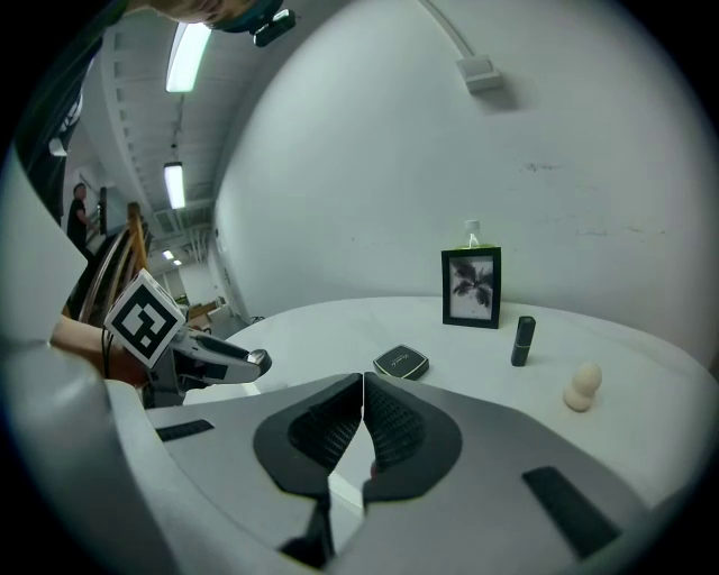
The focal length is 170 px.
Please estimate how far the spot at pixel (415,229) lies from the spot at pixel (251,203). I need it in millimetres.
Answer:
1366 mm
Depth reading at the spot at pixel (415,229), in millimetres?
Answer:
470 mm
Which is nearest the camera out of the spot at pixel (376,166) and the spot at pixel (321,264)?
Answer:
the spot at pixel (376,166)
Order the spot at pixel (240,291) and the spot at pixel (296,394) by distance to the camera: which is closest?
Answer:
the spot at pixel (296,394)
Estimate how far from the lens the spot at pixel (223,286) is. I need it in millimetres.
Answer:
3431 mm
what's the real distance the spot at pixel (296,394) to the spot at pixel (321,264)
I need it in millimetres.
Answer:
756 mm
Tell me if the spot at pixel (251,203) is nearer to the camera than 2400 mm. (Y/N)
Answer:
Y
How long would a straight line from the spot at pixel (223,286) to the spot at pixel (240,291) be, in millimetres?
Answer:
1946 mm
